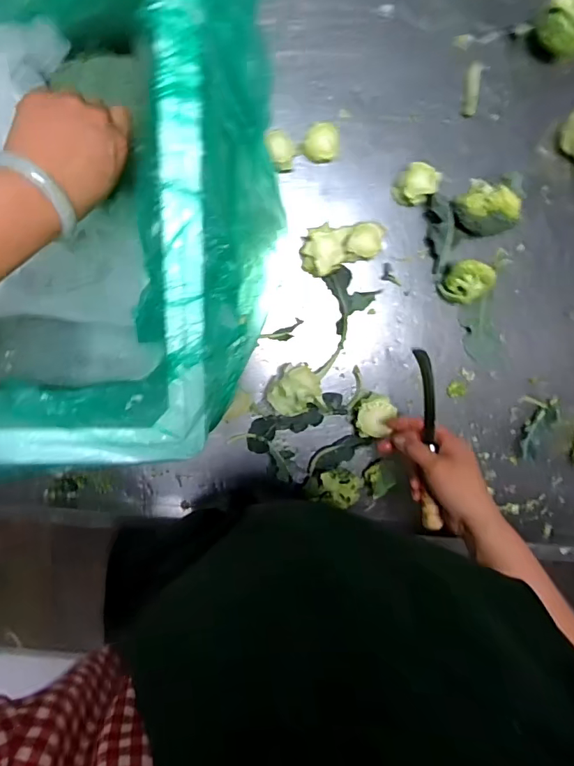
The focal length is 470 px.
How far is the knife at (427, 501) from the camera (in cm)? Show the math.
Opposite edges: (420, 349), (433, 532)
True size across the view ≈ 20.6 cm
Size in pixels = sqrt((433 - 420)^2 + (532 - 349)^2) = 183 px
Distance from the camera = focal length * true size / size in pixels = 470 * 20.6 / 183 = 52.9 cm
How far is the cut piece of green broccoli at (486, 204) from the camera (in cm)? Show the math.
Opposite edges: (451, 206), (522, 206)
True size across the view ≈ 8.6 cm
Size in pixels = 522 - 451 = 71 px
Distance from the camera = focal length * true size / size in pixels = 470 * 8.6 / 71 = 56.9 cm
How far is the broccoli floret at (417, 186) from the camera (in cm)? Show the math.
Opposite edges: (394, 183), (441, 183)
True size across the view ≈ 5.7 cm
Size in pixels = 441 - 394 = 47 px
Distance from the camera = focal length * true size / size in pixels = 470 * 5.7 / 47 = 57.0 cm
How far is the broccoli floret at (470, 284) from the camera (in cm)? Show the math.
Opposite edges: (437, 284), (495, 284)
True size across the view ≈ 7.3 cm
Size in pixels = 495 - 437 = 58 px
Distance from the camera = focal length * true size / size in pixels = 470 * 7.3 / 58 = 59.2 cm
